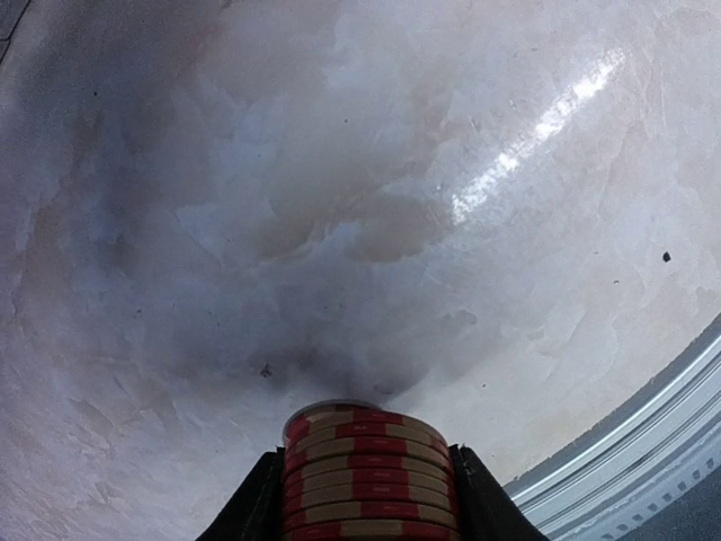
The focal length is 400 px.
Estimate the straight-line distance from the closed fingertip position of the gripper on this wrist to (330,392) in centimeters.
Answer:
2.6

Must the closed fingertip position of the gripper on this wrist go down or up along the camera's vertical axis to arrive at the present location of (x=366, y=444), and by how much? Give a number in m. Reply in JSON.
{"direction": "up", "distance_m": 0.018}

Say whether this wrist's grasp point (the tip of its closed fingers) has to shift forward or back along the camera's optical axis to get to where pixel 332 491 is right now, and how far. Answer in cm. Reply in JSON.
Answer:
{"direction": "back", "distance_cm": 3.0}

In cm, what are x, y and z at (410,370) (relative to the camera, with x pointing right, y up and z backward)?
(1.4, -2.8, -11.0)

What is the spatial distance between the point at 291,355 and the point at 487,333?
5.4 cm

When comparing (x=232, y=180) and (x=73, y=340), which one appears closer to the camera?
(x=232, y=180)

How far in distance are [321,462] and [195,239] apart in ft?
0.195

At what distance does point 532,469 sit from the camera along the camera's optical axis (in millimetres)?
135

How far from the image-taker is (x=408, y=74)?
0.076 metres

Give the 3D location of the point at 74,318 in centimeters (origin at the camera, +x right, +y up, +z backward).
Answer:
(-9.0, -1.5, -10.2)

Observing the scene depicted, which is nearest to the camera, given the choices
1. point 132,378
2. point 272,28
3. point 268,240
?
point 272,28

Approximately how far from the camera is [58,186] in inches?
3.30

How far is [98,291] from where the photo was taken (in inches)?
3.84

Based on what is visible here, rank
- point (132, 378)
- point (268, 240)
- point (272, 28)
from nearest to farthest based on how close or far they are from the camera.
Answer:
point (272, 28) < point (268, 240) < point (132, 378)

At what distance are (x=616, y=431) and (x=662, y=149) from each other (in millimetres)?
109

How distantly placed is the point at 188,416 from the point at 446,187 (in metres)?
0.107

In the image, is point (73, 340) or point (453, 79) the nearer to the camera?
point (453, 79)

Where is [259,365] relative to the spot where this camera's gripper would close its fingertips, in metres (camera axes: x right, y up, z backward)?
(-0.030, 0.024, -0.014)

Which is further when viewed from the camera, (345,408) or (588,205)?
(345,408)

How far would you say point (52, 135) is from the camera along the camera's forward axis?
7.8 centimetres

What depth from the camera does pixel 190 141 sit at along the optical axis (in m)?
0.081

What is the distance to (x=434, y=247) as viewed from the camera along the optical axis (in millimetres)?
93

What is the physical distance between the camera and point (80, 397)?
0.117 metres

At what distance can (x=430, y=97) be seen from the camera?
78 mm

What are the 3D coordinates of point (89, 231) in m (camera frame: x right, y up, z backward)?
(-0.073, 0.011, -0.090)

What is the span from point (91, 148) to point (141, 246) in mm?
29

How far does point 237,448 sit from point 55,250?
0.289ft
